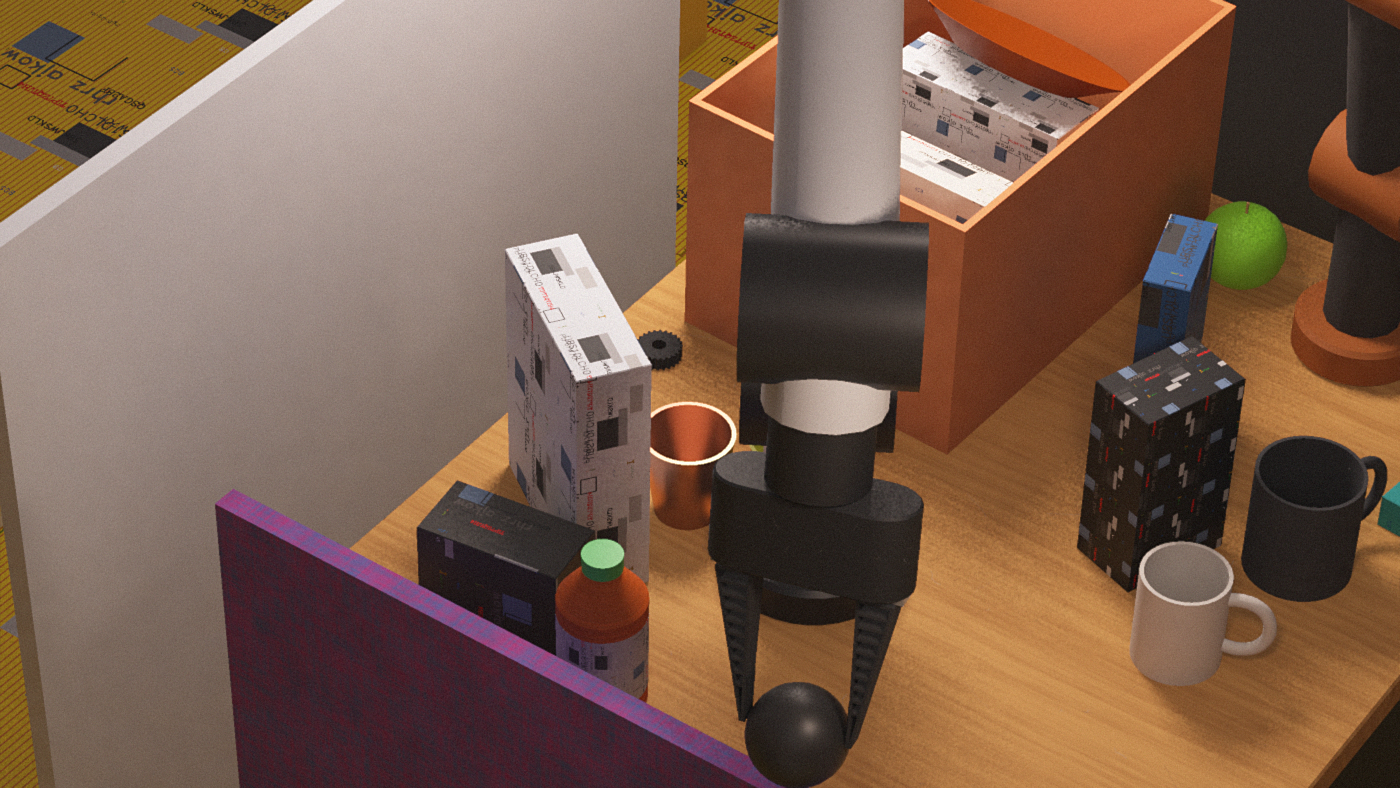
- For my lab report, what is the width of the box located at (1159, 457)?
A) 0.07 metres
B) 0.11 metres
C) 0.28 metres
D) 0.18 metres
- B) 0.11 metres
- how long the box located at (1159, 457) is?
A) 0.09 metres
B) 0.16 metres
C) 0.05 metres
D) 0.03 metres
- B) 0.16 metres
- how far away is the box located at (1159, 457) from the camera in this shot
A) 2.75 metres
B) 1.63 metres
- A) 2.75 metres
